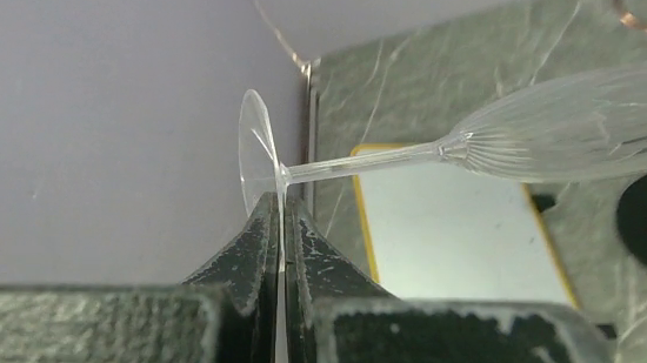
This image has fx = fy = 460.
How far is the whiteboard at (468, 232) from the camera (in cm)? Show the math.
Actual span ≈ 21.4 cm
Endpoints: (362, 227), (547, 236)
Span in pixels = sqrt((547 - 362)^2 + (236 - 227)^2) = 185 px
Distance = focal length * actual span / span in pixels = 460 * 21.4 / 185 = 53.2 cm
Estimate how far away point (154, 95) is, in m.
0.470
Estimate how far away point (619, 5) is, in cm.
62.7
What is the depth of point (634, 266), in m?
0.487
